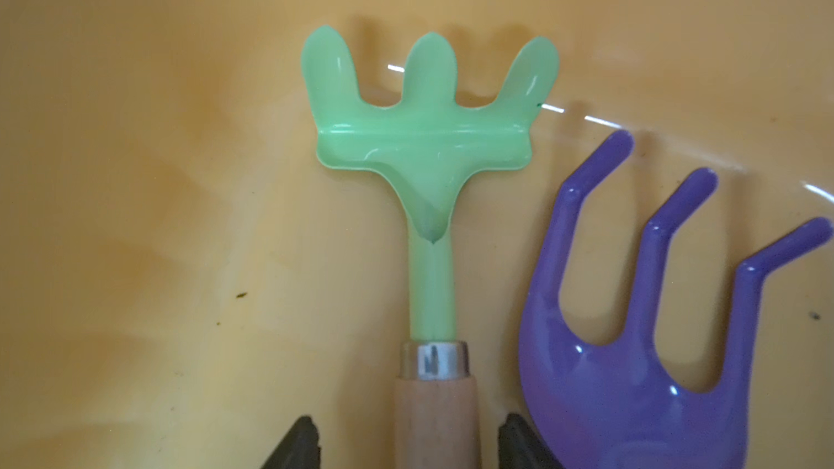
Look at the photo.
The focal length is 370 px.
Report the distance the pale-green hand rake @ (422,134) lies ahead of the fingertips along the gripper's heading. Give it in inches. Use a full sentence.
In the pointing direction, the distance still to close between the jaws and the pale-green hand rake @ (422,134) is 2 inches.
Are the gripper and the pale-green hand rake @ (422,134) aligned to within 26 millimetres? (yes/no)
No.
